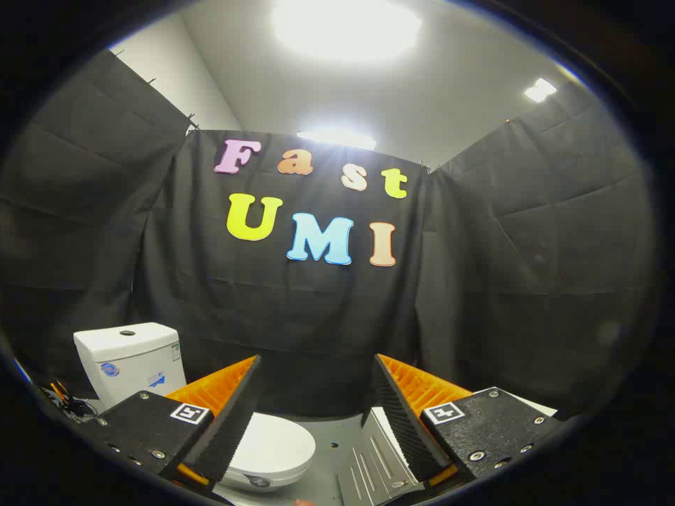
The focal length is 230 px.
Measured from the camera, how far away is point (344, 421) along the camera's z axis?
39.11 inches

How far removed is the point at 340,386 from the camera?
1.047m

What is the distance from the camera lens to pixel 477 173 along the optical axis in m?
0.988

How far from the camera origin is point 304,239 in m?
1.247

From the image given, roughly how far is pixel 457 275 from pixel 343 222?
708mm

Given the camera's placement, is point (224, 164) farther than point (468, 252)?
Yes

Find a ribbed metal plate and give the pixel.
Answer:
(376, 460)

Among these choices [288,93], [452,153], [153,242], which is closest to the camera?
[153,242]

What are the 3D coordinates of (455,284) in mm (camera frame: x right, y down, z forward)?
(564, 168, 991)

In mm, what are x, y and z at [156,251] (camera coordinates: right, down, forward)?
(-1014, -20, 1006)

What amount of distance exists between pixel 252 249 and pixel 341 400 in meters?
1.093

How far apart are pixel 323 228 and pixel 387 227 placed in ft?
1.280

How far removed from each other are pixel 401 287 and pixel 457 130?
277.6cm

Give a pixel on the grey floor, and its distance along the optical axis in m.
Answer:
[332, 430], 0.897 m

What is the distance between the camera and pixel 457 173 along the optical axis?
1182mm

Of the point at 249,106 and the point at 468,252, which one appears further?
the point at 249,106

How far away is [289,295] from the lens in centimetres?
112.9

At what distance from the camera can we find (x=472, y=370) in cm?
69.8

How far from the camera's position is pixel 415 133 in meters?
2.710
